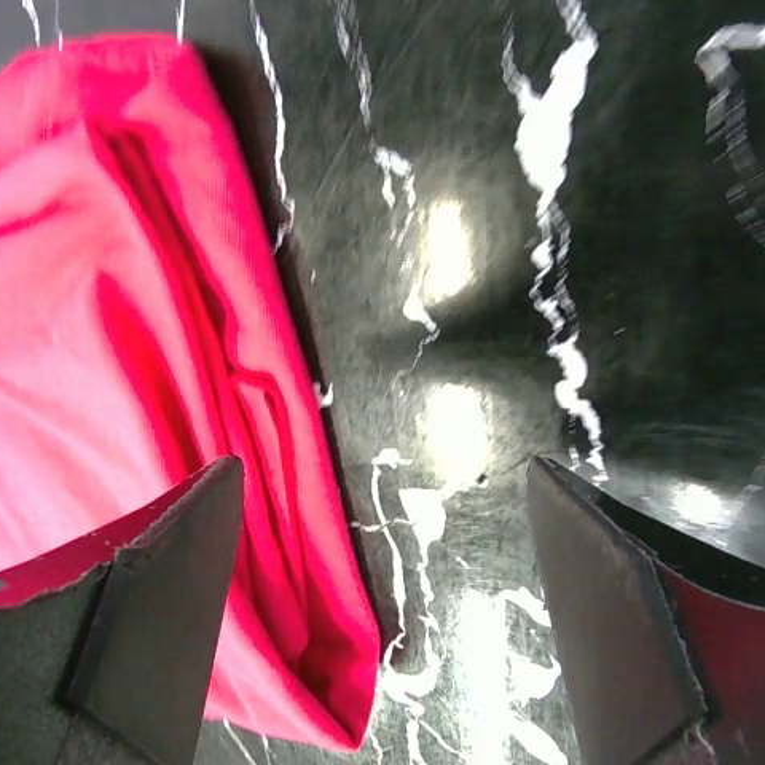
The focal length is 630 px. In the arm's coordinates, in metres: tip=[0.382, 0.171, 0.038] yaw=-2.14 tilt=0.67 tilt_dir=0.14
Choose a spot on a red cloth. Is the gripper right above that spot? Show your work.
Red cloth: pixel (85, 335)
Spot straight below the gripper: (429, 427)
Offset right in the image: about -0.092 m
Offset up in the image: about 0.023 m
Image right, in the arm's axes = (cos(yaw), sin(yaw)) = (cos(-2.14), sin(-2.14)) = (-0.539, -0.842)
Image up, in the arm's axes = (-sin(yaw), cos(yaw)) = (0.842, -0.539)
Move = offset right * image right + offset up * image up = -0.092 * (-0.539, -0.842) + 0.023 * (0.842, -0.539) = (0.069, 0.065) m
Goal = tip + move = (0.382, 0.171) + (0.069, 0.065) = (0.451, 0.236) m
Distance to move = sqrt(0.069^2 + 0.065^2) = 0.095 m
Lined up (within 0.02 m)? 0.095 >= 0.02, so no
